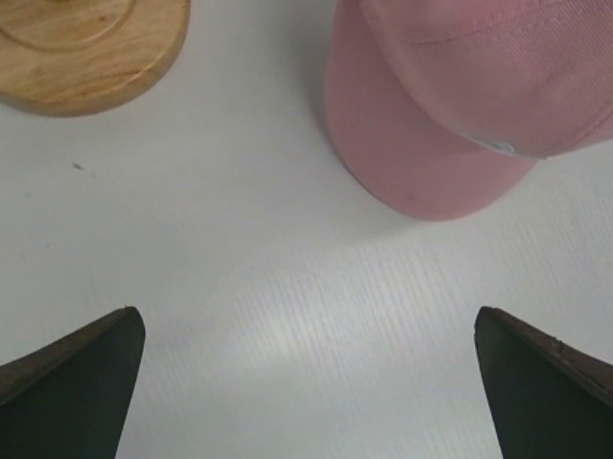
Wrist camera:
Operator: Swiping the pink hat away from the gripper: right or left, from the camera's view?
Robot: right
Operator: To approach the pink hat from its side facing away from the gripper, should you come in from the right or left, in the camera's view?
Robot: right
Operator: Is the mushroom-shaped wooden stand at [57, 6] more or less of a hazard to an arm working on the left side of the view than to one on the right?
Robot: more
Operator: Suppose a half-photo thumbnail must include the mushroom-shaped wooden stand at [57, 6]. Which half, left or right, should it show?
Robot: left
